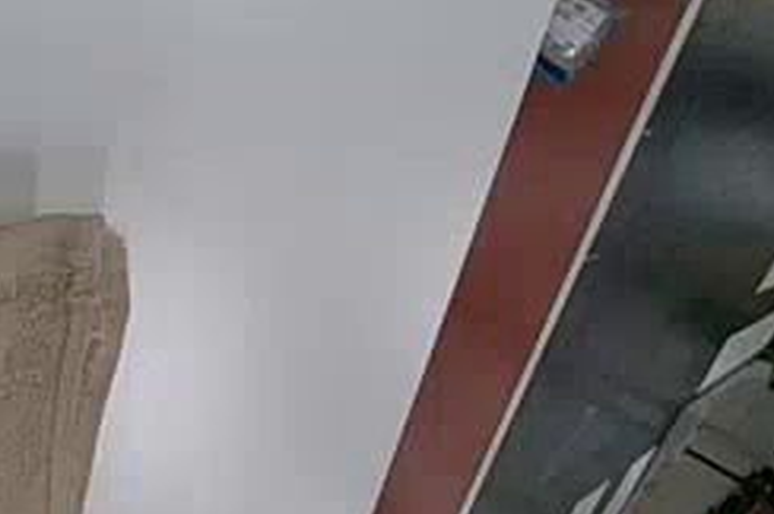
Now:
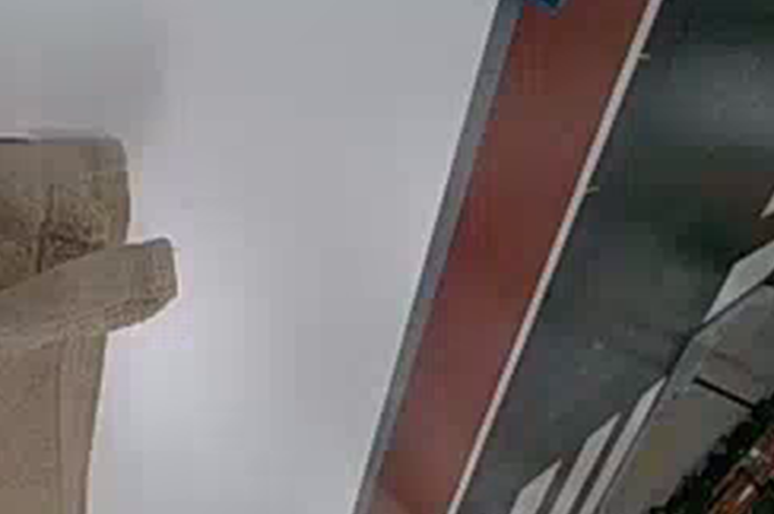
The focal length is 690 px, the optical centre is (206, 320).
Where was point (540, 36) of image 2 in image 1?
[547, 109]
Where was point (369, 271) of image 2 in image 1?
[376, 359]
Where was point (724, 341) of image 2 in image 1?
[715, 413]
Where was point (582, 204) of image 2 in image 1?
[581, 270]
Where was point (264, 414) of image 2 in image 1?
[262, 497]
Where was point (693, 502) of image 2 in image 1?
out of view
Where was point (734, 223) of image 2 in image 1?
[730, 298]
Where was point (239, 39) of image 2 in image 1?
[265, 143]
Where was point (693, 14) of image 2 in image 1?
[695, 94]
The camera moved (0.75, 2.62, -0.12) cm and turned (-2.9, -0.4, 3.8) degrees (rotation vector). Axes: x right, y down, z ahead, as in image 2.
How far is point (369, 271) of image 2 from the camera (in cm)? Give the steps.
Match in image 1: (376, 359)
Lens distortion: small
Without the rotation = (376, 359) rotated by (2.9, 0.4, -3.8) degrees = (382, 313)
Parallax in y = 313 - 271 = 42 px
Pixels from centre = 313 - 320 = -7 px
Depth = (focal length * move down - pixels from centre * move ahead) / parallax = (690 * 2.62 - (-7) * (-0.12)) / 42 = (1807.8 - 0.84) / 42 = 1806.96 / 42 = 43.0 cm
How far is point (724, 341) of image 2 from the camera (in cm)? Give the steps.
Match in image 1: (715, 413)
Lens distortion: too large to triangulate
Estimated depth ≈ 627.0 cm
